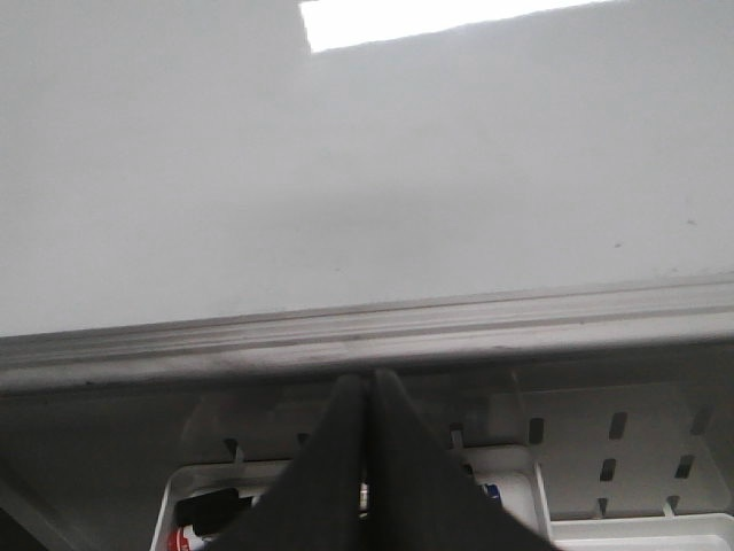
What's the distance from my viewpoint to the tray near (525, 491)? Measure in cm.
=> 29.1 cm
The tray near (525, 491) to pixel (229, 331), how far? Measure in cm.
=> 18.9 cm
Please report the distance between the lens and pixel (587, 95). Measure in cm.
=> 18.2 cm
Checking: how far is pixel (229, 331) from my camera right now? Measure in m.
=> 0.187 m
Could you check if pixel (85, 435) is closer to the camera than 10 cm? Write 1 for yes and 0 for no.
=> 0
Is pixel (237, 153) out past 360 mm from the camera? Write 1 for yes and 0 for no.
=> 0
